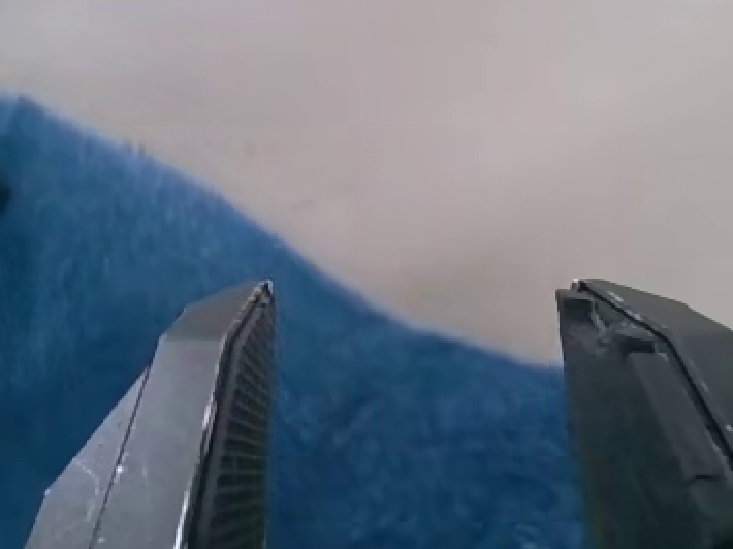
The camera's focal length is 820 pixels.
Input: Depth to the surface at (661, 409), please. (Unit: inches)
Output: 2.8 inches or so.
Input: Depth to the surface at (323, 287), please. (Unit: inches)
Output: 5.9 inches or so.
Input: Depth to the surface at (188, 370), please. (Unit: inches)
Output: 2.9 inches or so.
Input: Depth to the surface at (13, 254), please. (Unit: inches)
Output: 5.7 inches or so.
Input: Depth to the surface at (457, 440), please. (Unit: inches)
Output: 4.9 inches or so.
Input: Depth to the surface at (137, 234), please. (Unit: inches)
Output: 5.7 inches or so.
Input: is the camera less than 2 inches away from the surface at (696, 329)
Output: nope
